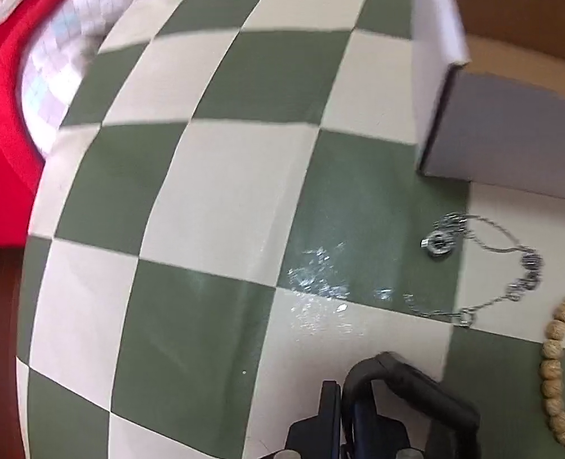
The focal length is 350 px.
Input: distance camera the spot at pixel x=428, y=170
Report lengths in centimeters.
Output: Roughly 14.4 cm from the viewpoint.
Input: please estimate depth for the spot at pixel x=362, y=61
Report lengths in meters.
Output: I'd say 0.180 m.
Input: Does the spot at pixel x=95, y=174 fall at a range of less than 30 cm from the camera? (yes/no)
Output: Yes
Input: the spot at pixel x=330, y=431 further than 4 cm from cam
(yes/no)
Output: Yes
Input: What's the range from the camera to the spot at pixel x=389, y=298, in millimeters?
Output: 136 mm, roughly.
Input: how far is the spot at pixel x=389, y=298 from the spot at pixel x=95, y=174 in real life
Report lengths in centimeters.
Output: Estimated: 18.5 cm.
